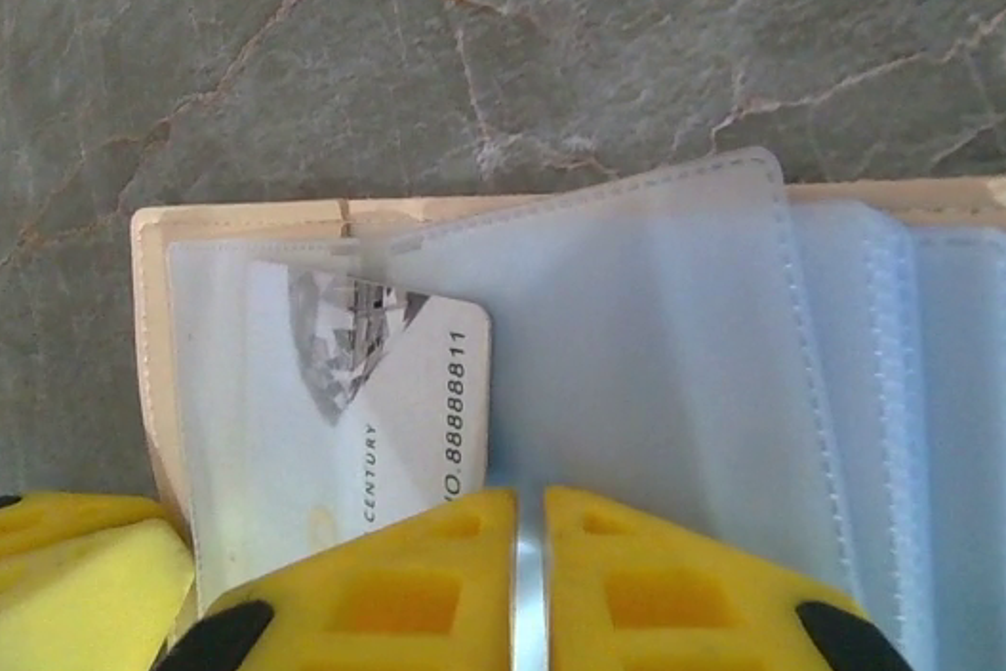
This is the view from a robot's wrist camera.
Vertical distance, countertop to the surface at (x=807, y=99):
0.0 centimetres
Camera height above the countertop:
8.5 centimetres
